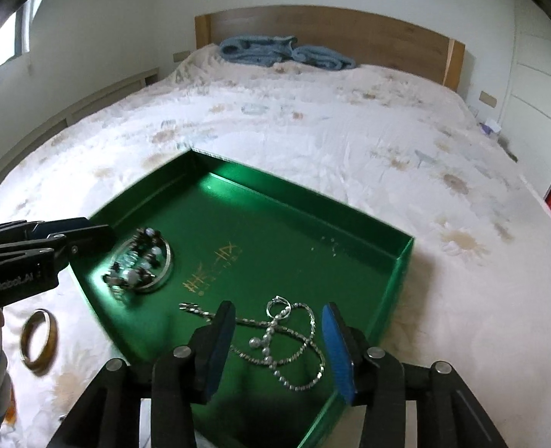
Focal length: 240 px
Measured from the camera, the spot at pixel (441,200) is 0.278m away.
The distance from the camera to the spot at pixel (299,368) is 0.142m.
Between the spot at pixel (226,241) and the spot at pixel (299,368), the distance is 0.135m.
